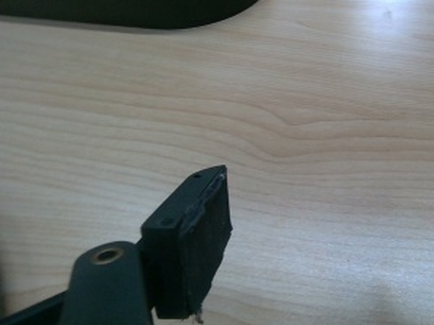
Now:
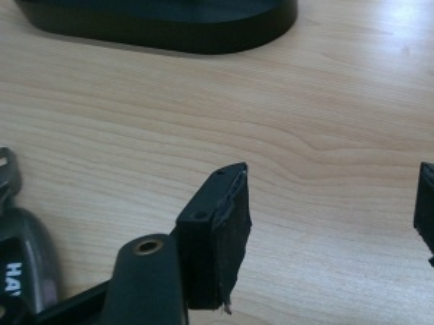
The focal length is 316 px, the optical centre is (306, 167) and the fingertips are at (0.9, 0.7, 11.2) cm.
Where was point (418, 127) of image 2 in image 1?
[403, 94]
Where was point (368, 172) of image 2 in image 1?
[348, 146]
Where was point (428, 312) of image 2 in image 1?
[419, 297]
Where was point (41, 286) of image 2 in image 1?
out of view
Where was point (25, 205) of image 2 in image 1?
out of view
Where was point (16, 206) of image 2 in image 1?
out of view
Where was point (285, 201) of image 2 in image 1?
[257, 182]
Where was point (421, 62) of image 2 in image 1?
[405, 25]
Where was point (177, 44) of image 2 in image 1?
[135, 19]
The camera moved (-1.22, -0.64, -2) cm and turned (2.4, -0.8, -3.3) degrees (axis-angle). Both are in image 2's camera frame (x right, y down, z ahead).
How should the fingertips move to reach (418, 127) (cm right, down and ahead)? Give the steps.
Match in image 1: (403, 94)
Lens distortion: small
With the camera's turn undone = (403, 94) rotated by (-2.4, 0.8, 3.3) degrees = (411, 113)
Disparity in y = 113 − 127 = -14 px
Pixels from centre = 113 − 167 = -54 px
Depth = (focal length × move down − pixels from centre × move ahead) ÷ disparity = (316 × (-0.64) − (-54) × (-2)) ÷ (-14) = (-202.24 − 108) ÷ (-14) = -310.24 ÷ (-14) = 22.2 cm
Right of the camera = (x − centre x) × depth ÷ focal length = (418 − 306) × 22.2 ÷ 316 = 7.9 cm
Down from the camera = (y − centre y) × depth ÷ focal length = (127 − 167) × 22.2 ÷ 316 = -2.8 cm
From the fingertips = (right, down, depth) − fingertips = (7.9, -2.8, 22.2) − (0.9, 0.7, 11.2) = (7.0, -3.5, 11.0) cm
Is that point where the fingertips would close? no
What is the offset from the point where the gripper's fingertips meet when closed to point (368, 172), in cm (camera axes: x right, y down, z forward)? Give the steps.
Match in image 1: (348, 146)
Lens distortion: small
With the camera's turn undone = (348, 146) rotated by (-2.4, 0.8, 3.3) degrees = (353, 162)
Disparity in x = 353 − 368 = -15 px
Pixels from centre = 353 − 306 = 47 px
Depth = (focal length × move right − pixels from centre × move ahead) ÷ disparity = (316 × (-1.22) − 47 × (-2)) ÷ (-15) = (-385.52 − (-94)) ÷ (-15) = -291.52 ÷ (-15) = 19.4 cm
Right of the camera = (x − centre x) × depth ÷ focal length = (368 − 306) × 19.4 ÷ 316 = 3.8 cm
Down from the camera = (y − centre y) × depth ÷ focal length = (172 − 167) × 19.4 ÷ 316 = 0.3 cm
From the fingertips = (right, down, depth) − fingertips = (3.8, 0.3, 19.4) − (0.9, 0.7, 11.2) = (2.9, -0.4, 8.2) cm
Is that point where the fingertips would close? no
